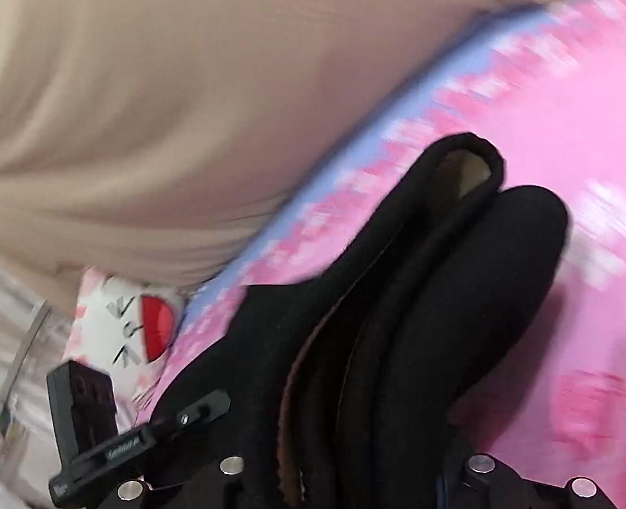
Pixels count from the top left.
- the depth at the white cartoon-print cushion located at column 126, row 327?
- 85.3 centimeters
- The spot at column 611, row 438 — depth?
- 9.5 centimeters
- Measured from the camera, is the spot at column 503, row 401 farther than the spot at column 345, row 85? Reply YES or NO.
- NO
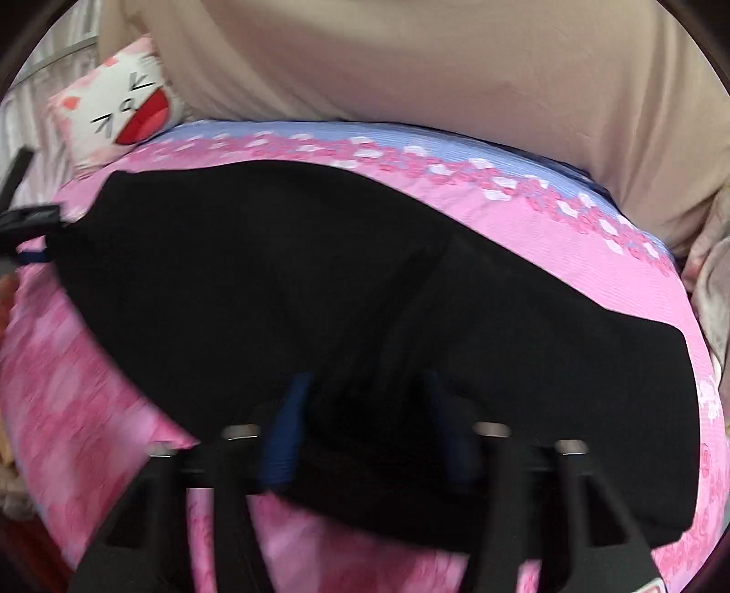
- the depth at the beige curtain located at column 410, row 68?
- 31.8 centimeters
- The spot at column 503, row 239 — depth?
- 25.1 centimeters
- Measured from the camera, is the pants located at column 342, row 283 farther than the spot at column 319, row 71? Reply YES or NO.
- NO
